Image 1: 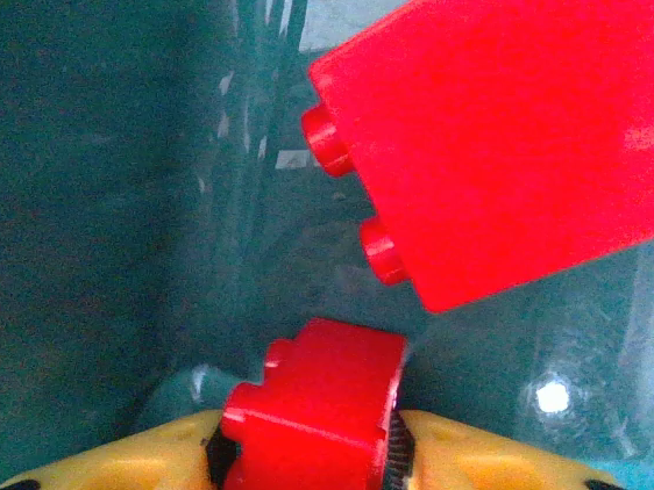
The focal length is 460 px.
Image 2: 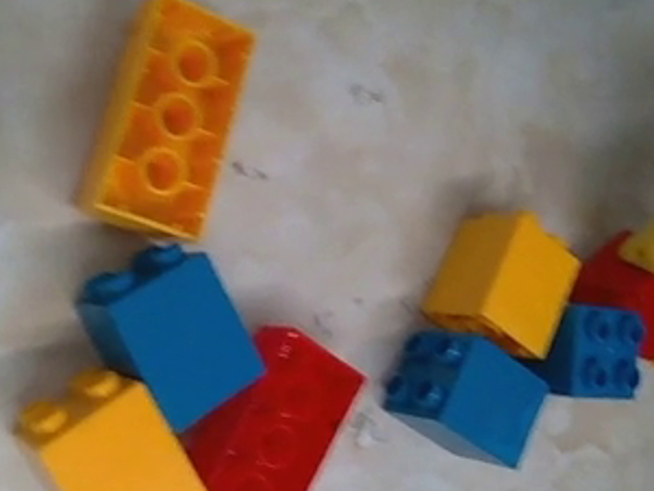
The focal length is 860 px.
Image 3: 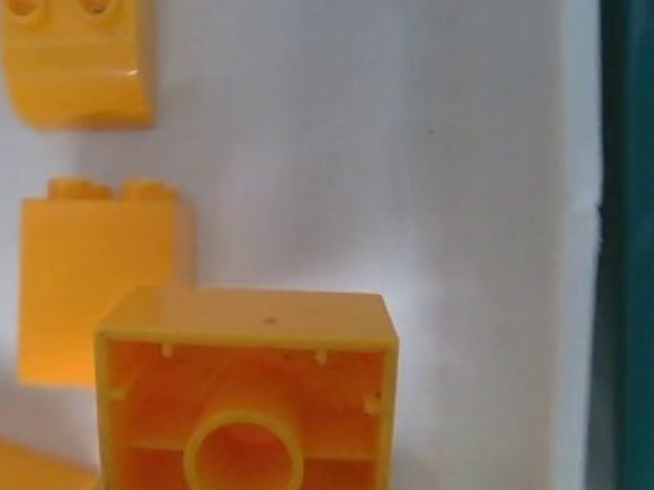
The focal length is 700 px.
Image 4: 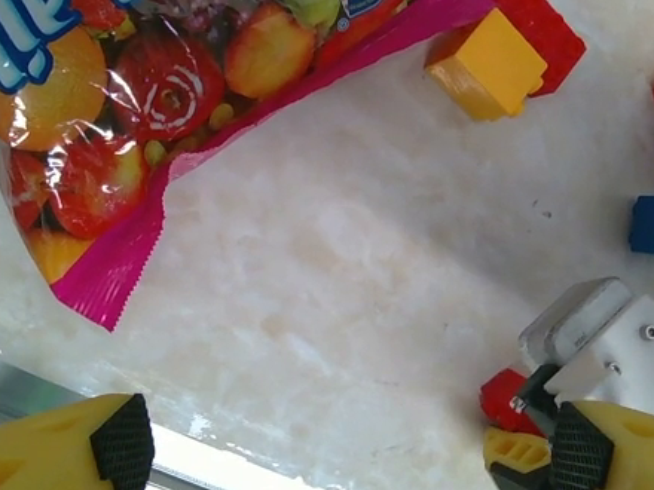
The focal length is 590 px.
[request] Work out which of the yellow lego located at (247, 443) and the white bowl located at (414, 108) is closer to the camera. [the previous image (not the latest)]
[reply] The yellow lego
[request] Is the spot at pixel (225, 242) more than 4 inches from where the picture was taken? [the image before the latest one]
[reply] Yep
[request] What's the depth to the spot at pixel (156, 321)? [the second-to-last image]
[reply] About 2.9 inches
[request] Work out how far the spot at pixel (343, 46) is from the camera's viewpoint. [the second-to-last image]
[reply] About 6.6 inches
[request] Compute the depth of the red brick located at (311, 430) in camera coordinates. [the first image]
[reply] About 2.6 inches
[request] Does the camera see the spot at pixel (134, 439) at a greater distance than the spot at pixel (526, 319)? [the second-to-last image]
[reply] Nope
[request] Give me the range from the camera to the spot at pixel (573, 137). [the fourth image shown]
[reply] About 12.1 inches
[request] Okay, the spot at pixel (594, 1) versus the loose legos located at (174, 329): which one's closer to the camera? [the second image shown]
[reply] The loose legos located at (174, 329)
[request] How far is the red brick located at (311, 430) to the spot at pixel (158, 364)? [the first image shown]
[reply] About 1.7 inches
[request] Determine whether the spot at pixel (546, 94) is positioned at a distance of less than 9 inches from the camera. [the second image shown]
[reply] Nope
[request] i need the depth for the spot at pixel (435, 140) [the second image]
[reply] About 12.3 inches
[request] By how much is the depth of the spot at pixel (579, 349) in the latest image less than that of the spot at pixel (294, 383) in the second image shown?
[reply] 2.4 inches
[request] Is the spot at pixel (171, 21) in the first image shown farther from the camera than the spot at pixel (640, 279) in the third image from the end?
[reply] Nope
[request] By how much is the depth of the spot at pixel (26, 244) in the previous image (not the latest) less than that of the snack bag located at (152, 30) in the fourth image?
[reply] 2.5 inches
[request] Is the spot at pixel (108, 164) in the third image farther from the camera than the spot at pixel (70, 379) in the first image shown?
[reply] Yep
